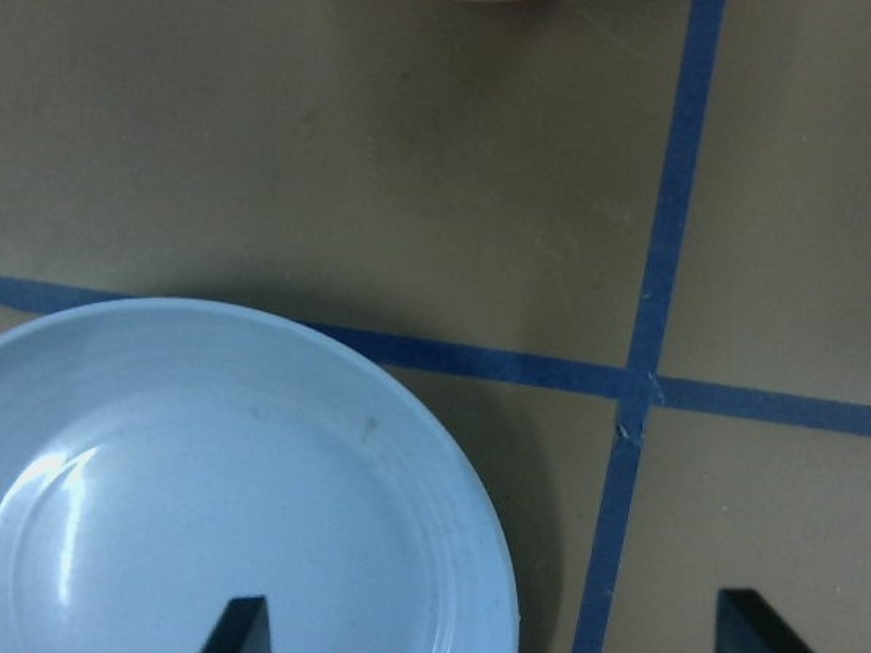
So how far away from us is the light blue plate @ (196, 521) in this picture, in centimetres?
The distance between the camera and the light blue plate @ (196, 521) comes out to 23.1 centimeters.
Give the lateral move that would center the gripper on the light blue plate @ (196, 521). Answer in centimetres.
In the left-right direction, the light blue plate @ (196, 521) is displaced from the claw by 8.7 centimeters left.
